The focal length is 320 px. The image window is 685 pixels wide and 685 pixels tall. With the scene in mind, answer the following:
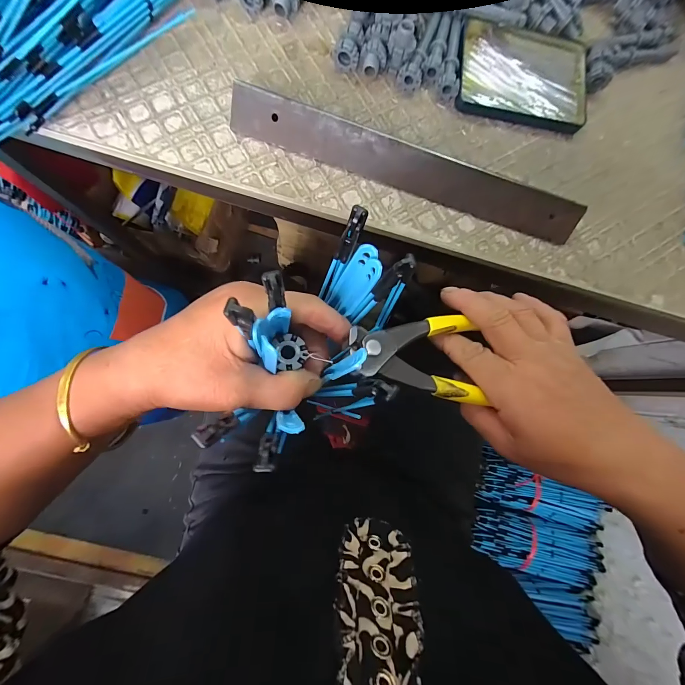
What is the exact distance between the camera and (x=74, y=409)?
0.18 metres

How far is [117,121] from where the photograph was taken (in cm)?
27.6

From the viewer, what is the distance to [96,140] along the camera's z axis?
27.1cm

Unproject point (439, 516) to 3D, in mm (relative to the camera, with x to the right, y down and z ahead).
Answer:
(112, 201, 368)

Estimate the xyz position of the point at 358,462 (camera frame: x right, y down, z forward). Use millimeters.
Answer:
(23, 159, 427)

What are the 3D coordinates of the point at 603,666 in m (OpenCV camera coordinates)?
(0.503, 0.624, 0.607)

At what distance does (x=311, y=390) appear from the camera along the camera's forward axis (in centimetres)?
19.3

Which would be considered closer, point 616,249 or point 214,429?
point 214,429

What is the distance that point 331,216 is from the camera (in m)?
0.28

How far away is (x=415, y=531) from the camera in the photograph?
37.4 cm

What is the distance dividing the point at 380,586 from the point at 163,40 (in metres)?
0.46

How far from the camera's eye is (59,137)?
0.27 meters

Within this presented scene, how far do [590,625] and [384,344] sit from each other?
85.8cm

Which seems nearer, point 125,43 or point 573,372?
point 573,372

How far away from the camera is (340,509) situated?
406mm

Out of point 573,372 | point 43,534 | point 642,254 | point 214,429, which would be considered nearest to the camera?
point 214,429

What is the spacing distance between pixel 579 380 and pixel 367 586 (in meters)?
0.18

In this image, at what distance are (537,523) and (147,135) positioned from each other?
903mm

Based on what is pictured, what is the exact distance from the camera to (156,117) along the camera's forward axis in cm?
28.0

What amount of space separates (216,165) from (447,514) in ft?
1.40

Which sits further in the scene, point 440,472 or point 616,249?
point 440,472

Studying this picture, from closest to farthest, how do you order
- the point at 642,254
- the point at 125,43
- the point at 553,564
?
the point at 125,43 < the point at 642,254 < the point at 553,564

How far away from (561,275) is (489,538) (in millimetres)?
575
